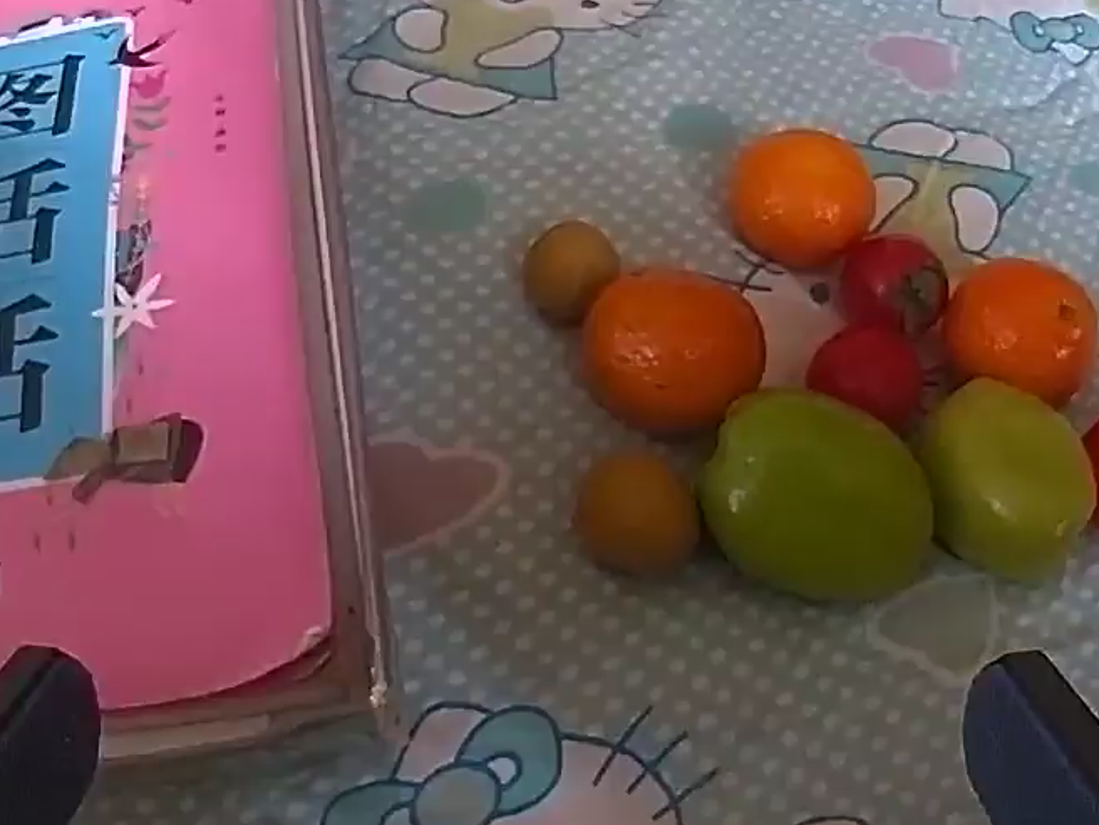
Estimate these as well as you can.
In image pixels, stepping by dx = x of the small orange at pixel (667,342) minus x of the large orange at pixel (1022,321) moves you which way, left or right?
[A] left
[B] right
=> A
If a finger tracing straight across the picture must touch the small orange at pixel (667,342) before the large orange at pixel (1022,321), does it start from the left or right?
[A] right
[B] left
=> B
